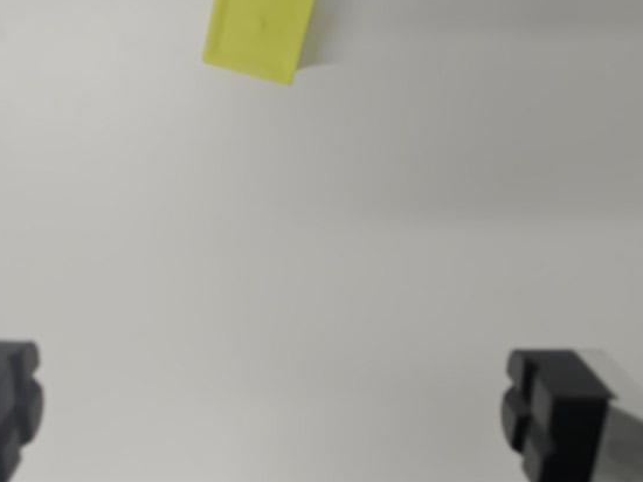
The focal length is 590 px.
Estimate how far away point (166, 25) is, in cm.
37.8
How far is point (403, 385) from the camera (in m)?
0.480
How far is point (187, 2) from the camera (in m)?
0.374
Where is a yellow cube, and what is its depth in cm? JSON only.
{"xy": [262, 11], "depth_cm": 32.7}
